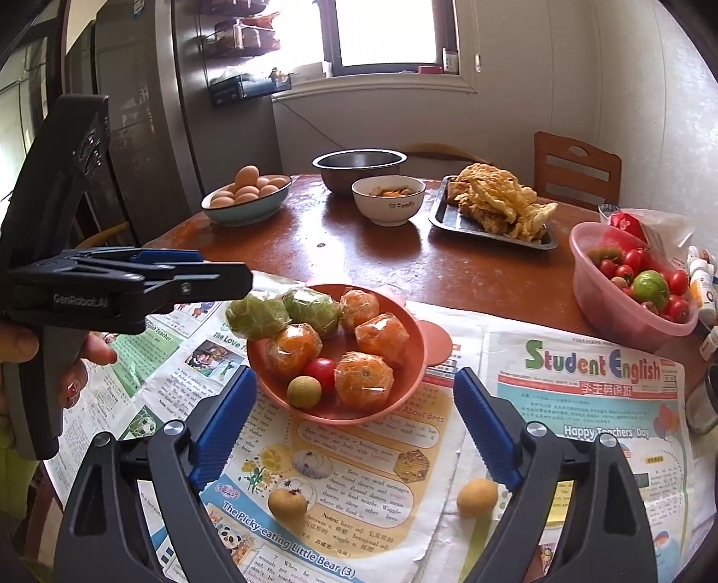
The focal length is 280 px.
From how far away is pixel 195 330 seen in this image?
0.904 feet

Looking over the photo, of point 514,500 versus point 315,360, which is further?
point 315,360

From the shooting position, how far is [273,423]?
7.62 inches

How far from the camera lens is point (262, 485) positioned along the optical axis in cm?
15.3

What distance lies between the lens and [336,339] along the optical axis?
0.251 m

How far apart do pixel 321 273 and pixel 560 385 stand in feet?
0.952

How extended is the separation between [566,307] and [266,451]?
338 millimetres

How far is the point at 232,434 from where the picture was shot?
0.087 metres

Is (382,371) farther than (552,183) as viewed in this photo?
No

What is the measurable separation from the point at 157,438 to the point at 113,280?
0.055 meters

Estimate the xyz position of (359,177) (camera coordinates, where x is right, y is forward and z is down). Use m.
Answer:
(0.001, 0.480, -0.205)

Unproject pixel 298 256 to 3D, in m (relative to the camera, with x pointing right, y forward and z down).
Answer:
(-0.083, 0.381, -0.049)

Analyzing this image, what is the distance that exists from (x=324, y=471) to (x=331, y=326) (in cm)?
12.0

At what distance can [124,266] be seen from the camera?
0.083 m

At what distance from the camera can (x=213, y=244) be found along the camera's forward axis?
437mm

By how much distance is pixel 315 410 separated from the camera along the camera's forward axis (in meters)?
0.185

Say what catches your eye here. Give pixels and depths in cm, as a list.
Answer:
- cherry tomato [321,371]: 20.0 cm
- orange bear-eared bowl [437,343]: 21.5 cm
- longan [304,392]: 17.9 cm

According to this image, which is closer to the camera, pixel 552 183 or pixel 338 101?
pixel 552 183
